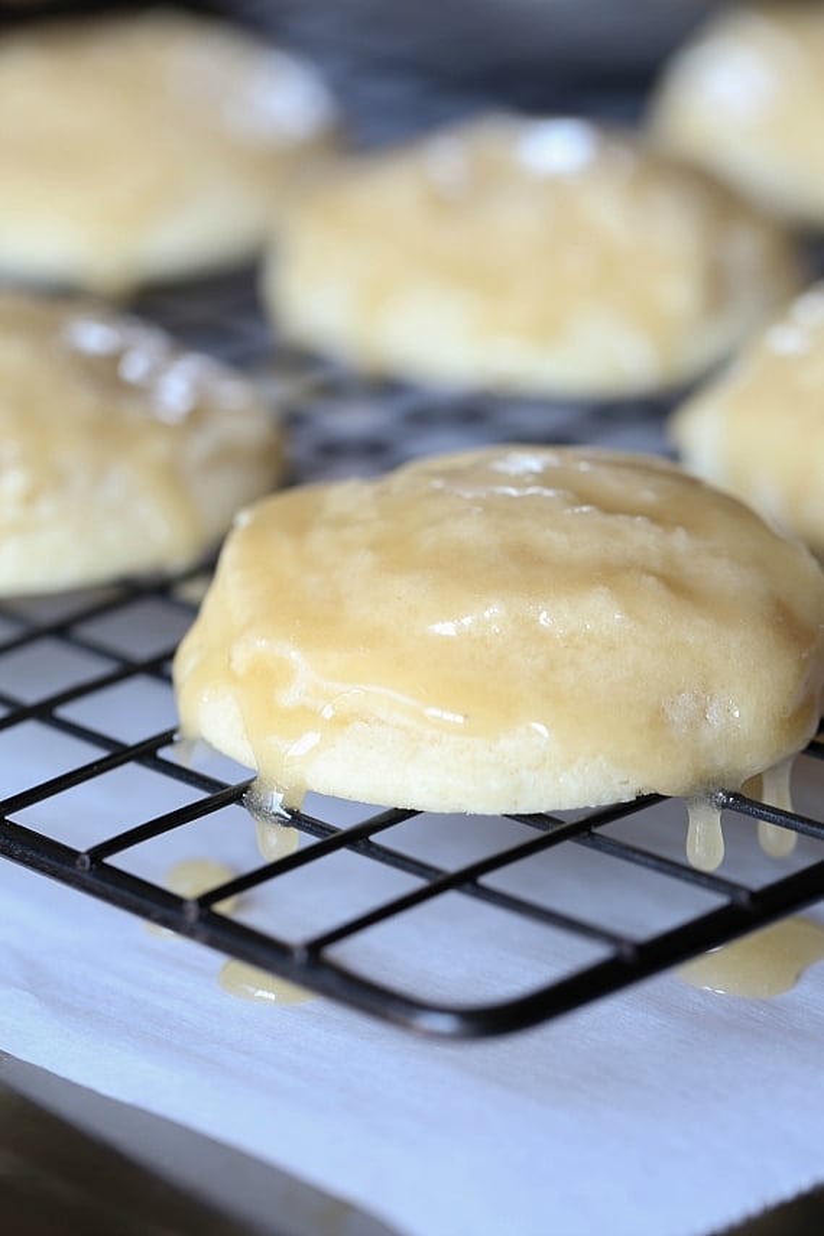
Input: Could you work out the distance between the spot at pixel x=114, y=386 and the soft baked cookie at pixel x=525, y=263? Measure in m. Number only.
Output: 0.067
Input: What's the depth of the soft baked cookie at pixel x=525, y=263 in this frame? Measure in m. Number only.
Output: 0.359
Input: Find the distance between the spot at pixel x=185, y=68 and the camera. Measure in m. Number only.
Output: 0.415
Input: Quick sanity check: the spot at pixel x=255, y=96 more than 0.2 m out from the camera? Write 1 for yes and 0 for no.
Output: 1
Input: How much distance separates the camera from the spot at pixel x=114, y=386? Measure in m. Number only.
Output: 0.319
